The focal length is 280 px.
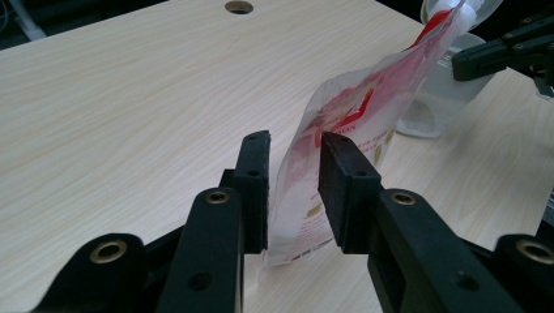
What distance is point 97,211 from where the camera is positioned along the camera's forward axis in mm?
252

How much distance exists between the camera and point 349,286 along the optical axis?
23.9cm

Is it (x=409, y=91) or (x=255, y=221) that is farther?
(x=409, y=91)

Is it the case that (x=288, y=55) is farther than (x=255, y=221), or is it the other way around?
(x=288, y=55)

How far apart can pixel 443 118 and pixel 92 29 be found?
0.492 m

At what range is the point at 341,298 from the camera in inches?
9.16

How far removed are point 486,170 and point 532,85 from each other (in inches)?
9.50

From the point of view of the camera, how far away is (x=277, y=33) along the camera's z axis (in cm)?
45.8

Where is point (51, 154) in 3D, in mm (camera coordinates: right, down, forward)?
(-225, -2, 281)

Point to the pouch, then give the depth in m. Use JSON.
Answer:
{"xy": [346, 123], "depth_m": 0.112}

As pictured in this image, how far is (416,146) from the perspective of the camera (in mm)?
343

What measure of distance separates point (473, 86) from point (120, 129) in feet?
1.232

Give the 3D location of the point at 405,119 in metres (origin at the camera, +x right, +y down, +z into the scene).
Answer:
(0.157, -0.045, 0.344)

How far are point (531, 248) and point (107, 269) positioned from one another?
3.48 inches

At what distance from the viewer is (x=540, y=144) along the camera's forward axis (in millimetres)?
373

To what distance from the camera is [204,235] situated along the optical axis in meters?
0.062

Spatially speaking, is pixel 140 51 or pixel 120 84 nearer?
pixel 120 84

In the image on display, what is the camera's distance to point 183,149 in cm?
30.3
